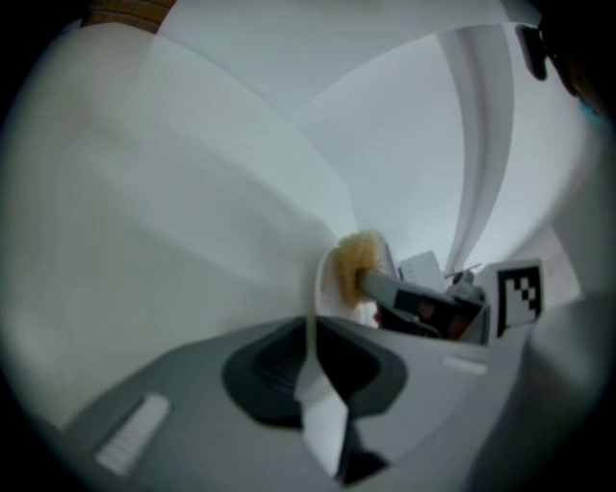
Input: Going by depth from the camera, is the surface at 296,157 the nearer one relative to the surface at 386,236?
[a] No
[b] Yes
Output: b
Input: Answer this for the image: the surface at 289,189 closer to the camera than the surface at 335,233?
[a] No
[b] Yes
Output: b
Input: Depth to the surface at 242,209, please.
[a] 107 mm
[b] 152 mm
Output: a
